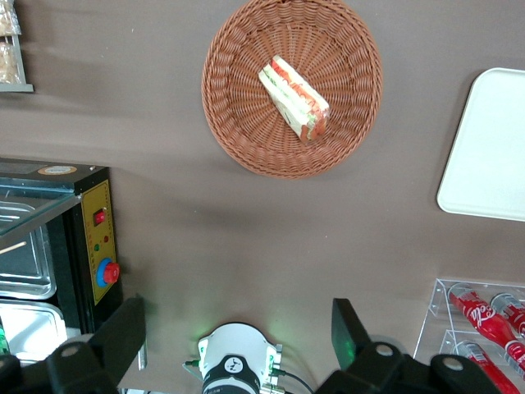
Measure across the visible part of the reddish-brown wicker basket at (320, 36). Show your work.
True size ≈ 29.0 cm
Edge pixels: (202, 89), (381, 89)
Apparent size = 381 - 202 = 179 px
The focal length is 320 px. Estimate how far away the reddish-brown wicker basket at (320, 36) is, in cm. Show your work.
Distance from the camera = focal length * true size / apparent size = 320 * 29.0 / 179 = 51.8 cm
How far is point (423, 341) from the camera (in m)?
0.740
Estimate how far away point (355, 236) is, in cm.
65.9
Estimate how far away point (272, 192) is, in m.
0.634
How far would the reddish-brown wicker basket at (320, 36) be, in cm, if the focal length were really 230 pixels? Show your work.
Distance from the camera = focal length * true size / apparent size = 230 * 29.0 / 179 = 37.3 cm
